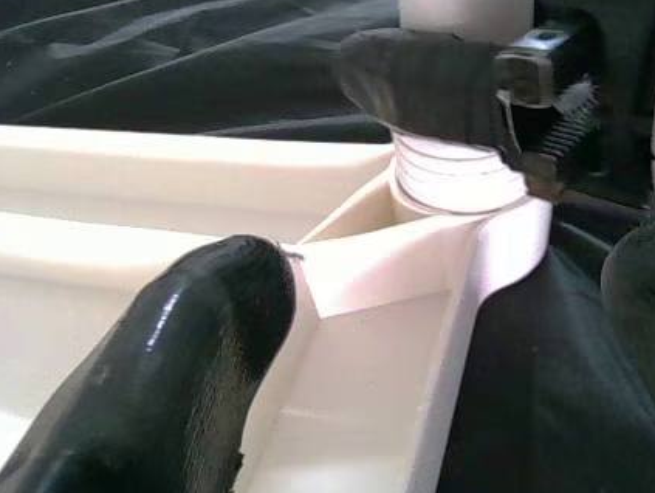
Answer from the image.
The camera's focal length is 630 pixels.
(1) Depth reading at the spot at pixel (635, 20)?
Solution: Approximately 9.8 cm
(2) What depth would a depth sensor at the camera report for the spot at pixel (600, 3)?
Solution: Approximately 10.2 cm
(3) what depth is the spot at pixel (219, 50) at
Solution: Approximately 37.8 cm
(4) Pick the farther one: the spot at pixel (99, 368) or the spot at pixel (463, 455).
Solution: The spot at pixel (463, 455)
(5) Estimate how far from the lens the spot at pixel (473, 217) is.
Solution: Approximately 18.5 cm
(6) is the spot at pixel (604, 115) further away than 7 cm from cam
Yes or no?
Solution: Yes
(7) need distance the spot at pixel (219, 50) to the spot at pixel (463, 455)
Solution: Approximately 28.6 cm
